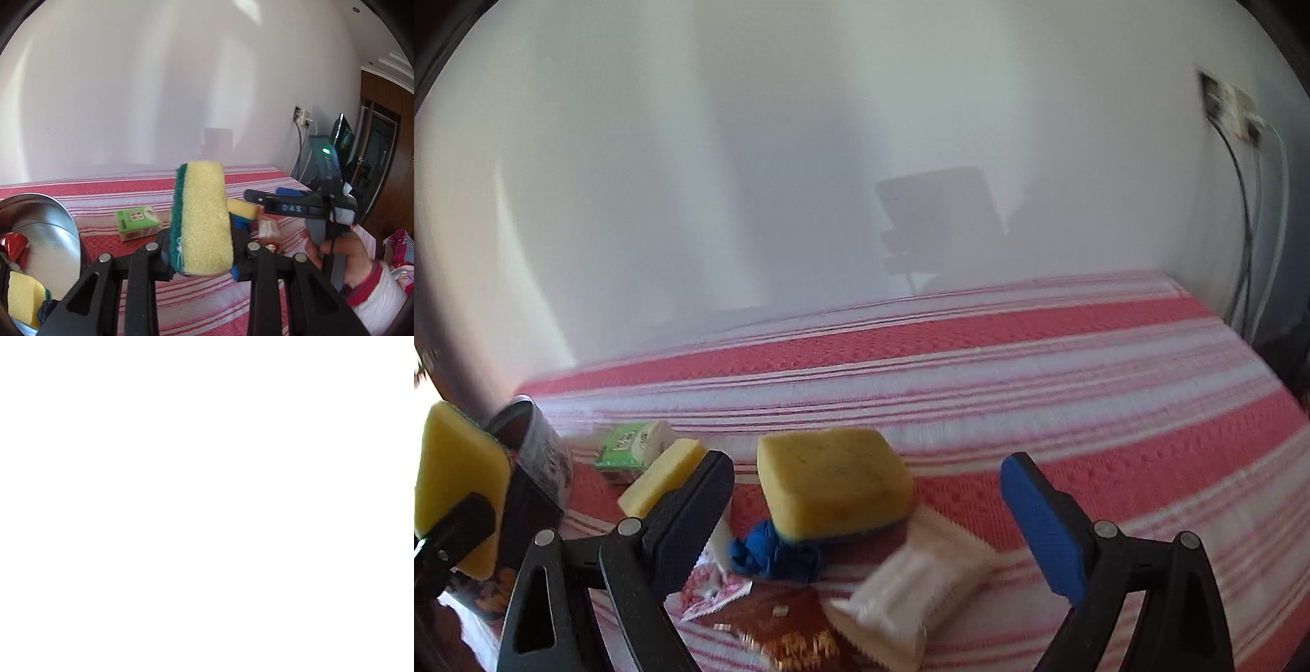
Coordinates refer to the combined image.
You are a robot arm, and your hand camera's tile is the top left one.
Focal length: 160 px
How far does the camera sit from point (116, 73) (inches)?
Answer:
Point (116, 73) sits about 11.3 inches away.
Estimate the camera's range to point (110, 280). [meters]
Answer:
It's about 0.051 meters away.
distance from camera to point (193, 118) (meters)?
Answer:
Close to 0.459 meters.
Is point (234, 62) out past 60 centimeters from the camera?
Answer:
No.
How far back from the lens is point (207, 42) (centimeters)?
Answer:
I'd estimate 34.4 centimeters.
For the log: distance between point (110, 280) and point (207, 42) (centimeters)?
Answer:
The distance is about 52.2 centimeters.
